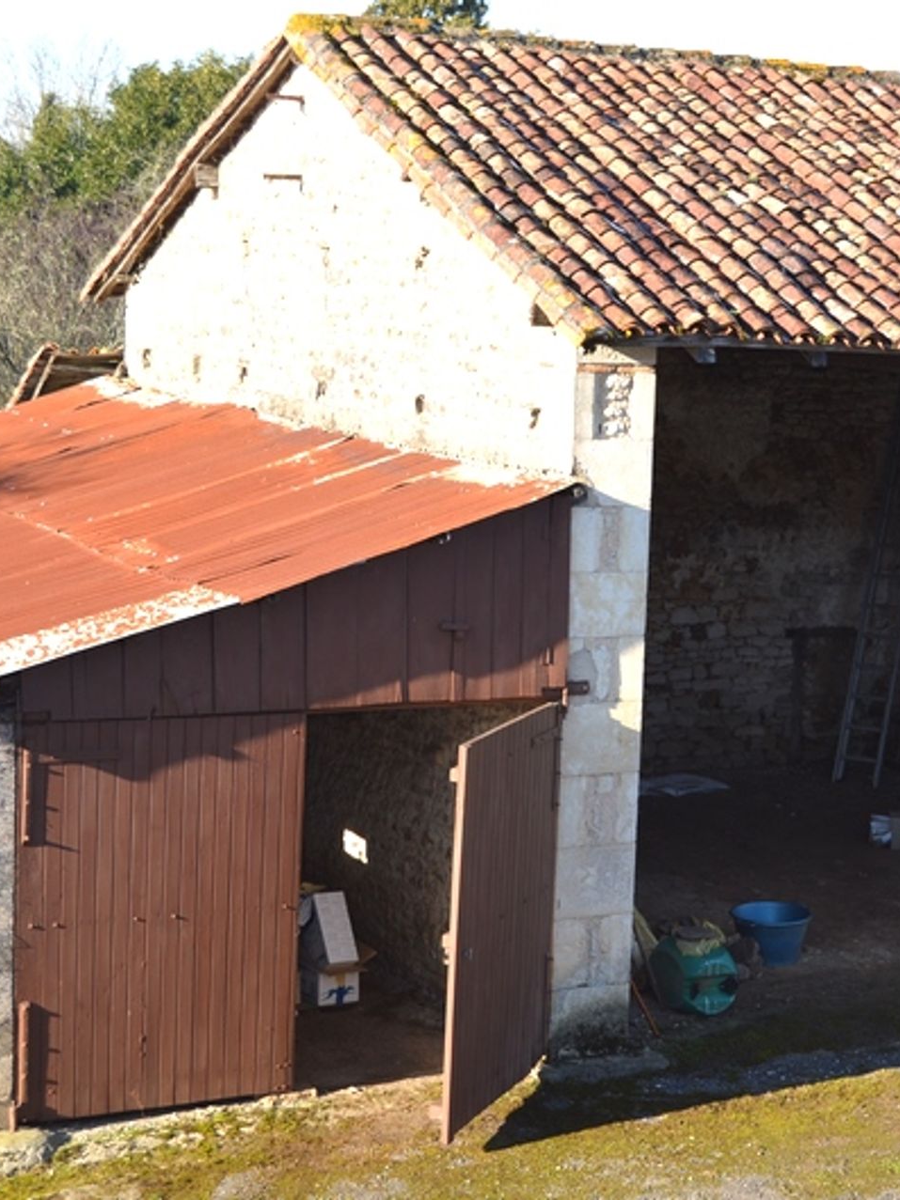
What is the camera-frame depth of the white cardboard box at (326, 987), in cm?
1092.2
